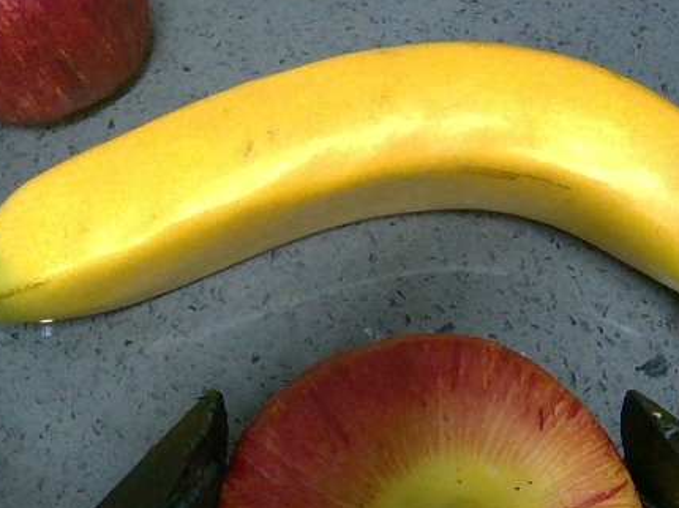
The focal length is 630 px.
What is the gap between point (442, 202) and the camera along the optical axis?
0.511ft

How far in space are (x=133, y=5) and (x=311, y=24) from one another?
0.054 m

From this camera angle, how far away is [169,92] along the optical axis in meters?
0.189

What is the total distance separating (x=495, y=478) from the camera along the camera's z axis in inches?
3.12

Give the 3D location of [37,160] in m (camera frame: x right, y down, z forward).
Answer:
(-0.086, -0.027, 0.181)

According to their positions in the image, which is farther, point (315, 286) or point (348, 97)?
point (315, 286)

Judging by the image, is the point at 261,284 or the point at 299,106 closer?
the point at 299,106

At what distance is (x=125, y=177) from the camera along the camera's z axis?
0.139 meters

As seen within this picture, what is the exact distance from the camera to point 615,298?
0.510 ft

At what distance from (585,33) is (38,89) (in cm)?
15.8

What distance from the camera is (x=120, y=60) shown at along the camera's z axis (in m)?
0.176

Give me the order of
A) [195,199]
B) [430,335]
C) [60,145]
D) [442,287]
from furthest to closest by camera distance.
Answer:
[60,145], [442,287], [195,199], [430,335]

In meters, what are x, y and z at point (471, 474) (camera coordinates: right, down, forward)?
(0.017, 0.028, 0.079)

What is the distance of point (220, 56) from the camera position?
0.195m

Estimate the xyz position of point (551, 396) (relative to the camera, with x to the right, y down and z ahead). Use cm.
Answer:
(2.9, 1.9, 8.4)

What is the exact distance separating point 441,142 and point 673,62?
0.324 feet

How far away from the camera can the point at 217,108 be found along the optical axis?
0.467 feet

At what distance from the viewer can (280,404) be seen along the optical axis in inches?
3.39

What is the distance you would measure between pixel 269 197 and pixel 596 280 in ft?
0.279

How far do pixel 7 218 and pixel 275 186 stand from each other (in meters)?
0.059

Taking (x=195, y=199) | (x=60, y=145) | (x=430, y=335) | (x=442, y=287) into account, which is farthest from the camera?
(x=60, y=145)

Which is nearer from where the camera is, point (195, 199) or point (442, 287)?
point (195, 199)

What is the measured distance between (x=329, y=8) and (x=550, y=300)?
0.376 ft
